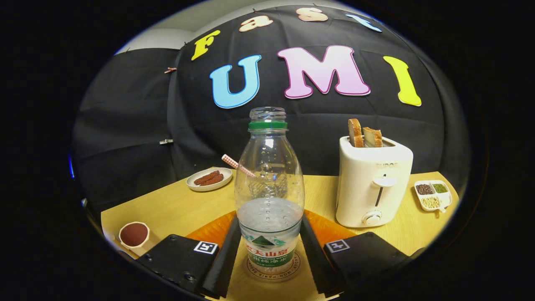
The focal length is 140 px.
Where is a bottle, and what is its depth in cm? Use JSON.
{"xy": [268, 183], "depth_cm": 9.6}
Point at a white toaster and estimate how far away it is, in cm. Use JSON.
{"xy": [376, 167], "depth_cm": 13.6}
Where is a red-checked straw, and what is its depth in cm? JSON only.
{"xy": [225, 158], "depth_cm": 27.5}
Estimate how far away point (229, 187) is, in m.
0.46
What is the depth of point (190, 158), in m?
0.88
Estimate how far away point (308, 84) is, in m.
0.44
